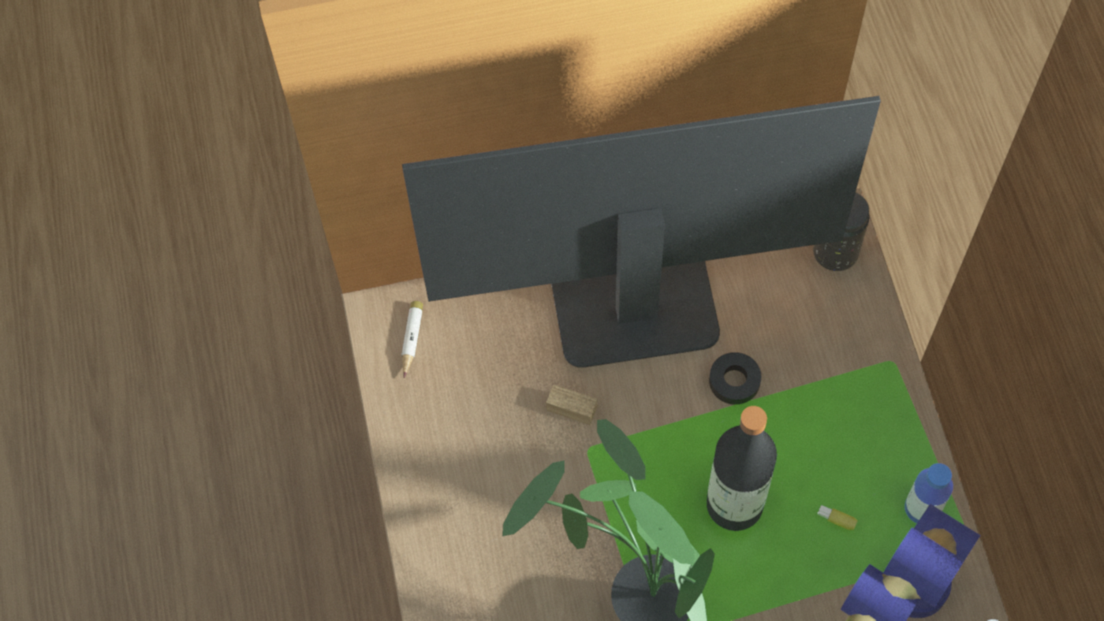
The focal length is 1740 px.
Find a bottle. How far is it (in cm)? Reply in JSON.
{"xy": [741, 473], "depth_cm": 211.5}
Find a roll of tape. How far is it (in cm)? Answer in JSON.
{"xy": [731, 391], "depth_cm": 235.8}
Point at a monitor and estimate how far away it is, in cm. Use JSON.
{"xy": [637, 219], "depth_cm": 218.0}
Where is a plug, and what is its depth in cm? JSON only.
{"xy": [838, 518], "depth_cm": 228.3}
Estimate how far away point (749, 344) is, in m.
2.409
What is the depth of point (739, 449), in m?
2.093
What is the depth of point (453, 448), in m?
2.352
